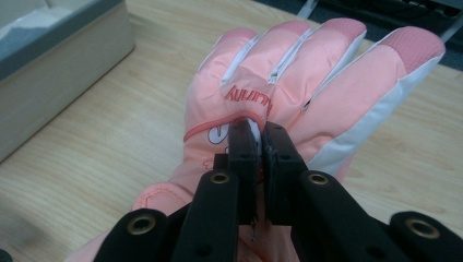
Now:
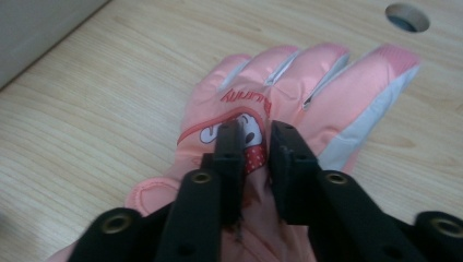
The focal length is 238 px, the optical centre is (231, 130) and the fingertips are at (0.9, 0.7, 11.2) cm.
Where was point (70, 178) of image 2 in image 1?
[93, 202]
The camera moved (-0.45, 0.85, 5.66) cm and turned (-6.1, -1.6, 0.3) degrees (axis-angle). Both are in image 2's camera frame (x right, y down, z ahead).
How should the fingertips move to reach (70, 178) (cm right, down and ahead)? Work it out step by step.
Match in image 1: (93, 202)
Lens distortion: small
With the camera's turn undone = (93, 202) rotated by (6.1, 1.6, -0.3) degrees = (105, 175)
Parallax in x = 105 − 70 = 35 px
Pixels from centre = 105 − 231 = -126 px
Depth = (focal length × move right − pixels from centre × move ahead) / parallax = (238 × (-0.45) − (-126) × 5.66) / 35 = (-107.1 − (-713.16)) / 35 = 606.06 / 35 = 17.3 cm
Right of the camera = (x − centre x) × depth / focal length = (70 − 231) × 17.3 / 238 = -11.7 cm
Down from the camera = (y − centre y) × depth / focal length = (178 − 130) × 17.3 / 238 = 3.5 cm
Offset = (right, down, depth) − fingertips = (-11.7, 3.5, 17.3) − (0.9, 0.7, 11.2) = (-12.6, 2.8, 6.1) cm
Between the fingers? no
